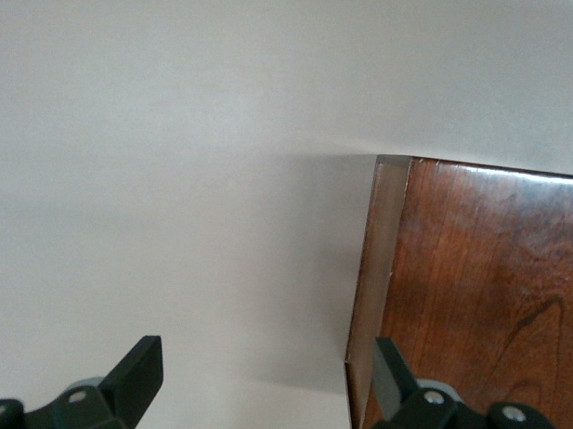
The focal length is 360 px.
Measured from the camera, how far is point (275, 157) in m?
0.55

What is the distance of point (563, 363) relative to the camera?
1.129ft

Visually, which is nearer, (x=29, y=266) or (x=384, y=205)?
(x=384, y=205)

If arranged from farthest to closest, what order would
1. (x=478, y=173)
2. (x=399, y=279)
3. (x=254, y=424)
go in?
(x=254, y=424), (x=399, y=279), (x=478, y=173)

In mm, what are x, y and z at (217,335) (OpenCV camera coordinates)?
(-117, 206, 607)

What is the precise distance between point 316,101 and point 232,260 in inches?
10.97

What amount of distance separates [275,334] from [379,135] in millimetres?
360

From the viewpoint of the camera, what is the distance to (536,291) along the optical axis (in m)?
0.34

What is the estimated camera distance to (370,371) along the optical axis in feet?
1.24

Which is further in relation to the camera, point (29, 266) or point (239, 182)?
point (29, 266)

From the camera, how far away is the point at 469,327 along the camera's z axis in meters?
0.35

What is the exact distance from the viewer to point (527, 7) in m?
0.48

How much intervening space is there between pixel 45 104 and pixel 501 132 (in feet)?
2.28

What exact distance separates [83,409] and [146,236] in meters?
0.52

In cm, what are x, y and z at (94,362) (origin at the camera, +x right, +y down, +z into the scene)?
(-34.5, 26.6, 64.0)

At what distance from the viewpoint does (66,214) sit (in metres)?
0.60

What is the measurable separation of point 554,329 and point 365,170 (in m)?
0.30

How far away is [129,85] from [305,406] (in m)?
0.60

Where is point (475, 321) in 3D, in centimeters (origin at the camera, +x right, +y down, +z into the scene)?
(18.4, 10.5, 34.6)

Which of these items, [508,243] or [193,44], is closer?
[508,243]

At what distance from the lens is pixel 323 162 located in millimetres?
544

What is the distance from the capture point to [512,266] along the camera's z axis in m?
0.33

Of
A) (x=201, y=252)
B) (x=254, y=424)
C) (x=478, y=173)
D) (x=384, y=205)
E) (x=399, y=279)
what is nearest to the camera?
(x=478, y=173)
